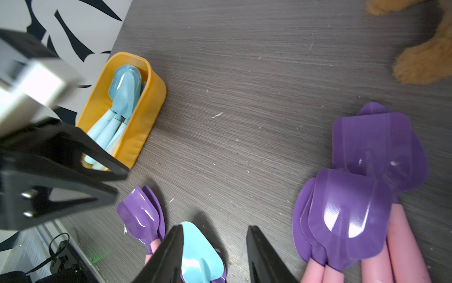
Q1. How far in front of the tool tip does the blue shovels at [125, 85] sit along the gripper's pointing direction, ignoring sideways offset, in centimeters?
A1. 29.3

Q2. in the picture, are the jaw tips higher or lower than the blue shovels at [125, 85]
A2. lower

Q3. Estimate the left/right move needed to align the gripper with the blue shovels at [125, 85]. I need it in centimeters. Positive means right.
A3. -20.3

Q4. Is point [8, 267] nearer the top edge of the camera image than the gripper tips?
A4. no

